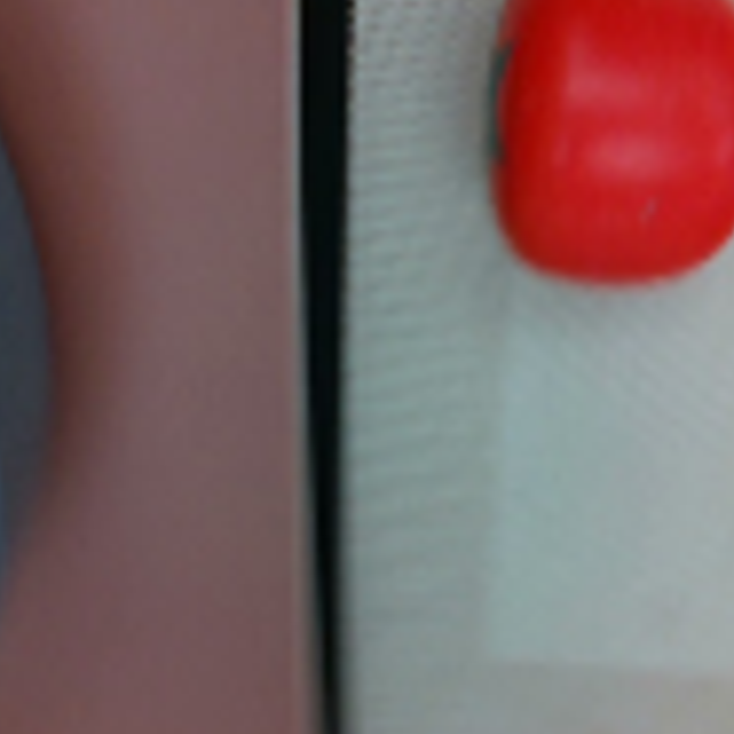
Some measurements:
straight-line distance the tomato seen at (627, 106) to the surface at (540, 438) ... 7.8 centimetres.
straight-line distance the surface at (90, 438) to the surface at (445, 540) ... 9.3 centimetres.
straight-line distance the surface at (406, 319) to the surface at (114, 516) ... 7.9 centimetres.
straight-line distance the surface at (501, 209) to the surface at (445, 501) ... 7.0 centimetres.
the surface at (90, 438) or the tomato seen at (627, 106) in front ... The tomato seen at (627, 106).
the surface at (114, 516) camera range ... 22.9 centimetres.
